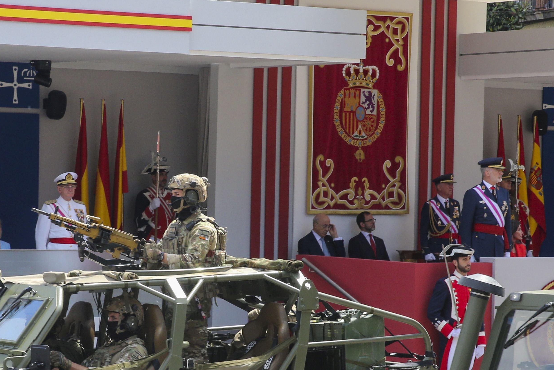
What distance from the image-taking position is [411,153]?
56.1ft

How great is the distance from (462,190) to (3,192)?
589 cm

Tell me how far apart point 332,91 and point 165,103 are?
2.17 meters

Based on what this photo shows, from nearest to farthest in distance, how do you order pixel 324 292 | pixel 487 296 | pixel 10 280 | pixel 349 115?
1. pixel 487 296
2. pixel 10 280
3. pixel 324 292
4. pixel 349 115

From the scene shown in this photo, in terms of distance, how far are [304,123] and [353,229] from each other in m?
1.45

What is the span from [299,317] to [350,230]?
7471 mm

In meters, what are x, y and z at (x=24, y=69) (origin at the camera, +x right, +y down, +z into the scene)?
(-3.04, -1.39, 16.25)

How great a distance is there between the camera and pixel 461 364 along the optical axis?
699 cm

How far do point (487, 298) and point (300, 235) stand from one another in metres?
9.64

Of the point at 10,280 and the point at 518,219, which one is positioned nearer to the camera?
the point at 10,280

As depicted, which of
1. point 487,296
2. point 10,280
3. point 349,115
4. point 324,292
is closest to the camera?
point 487,296

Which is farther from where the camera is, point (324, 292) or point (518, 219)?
point (518, 219)

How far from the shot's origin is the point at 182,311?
8.73 m

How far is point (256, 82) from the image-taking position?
1641 centimetres

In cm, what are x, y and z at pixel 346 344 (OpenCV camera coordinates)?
(50, 114, 969)

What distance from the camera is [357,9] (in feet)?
54.1

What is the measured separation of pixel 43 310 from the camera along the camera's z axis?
849 cm

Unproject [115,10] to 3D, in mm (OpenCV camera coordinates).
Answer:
(-1721, -1852, 14411)

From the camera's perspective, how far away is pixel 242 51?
49.5 feet

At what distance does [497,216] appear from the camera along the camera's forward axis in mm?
15763

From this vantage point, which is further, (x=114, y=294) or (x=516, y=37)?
(x=516, y=37)

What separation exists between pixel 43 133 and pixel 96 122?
694 millimetres

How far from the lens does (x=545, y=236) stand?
19564 millimetres
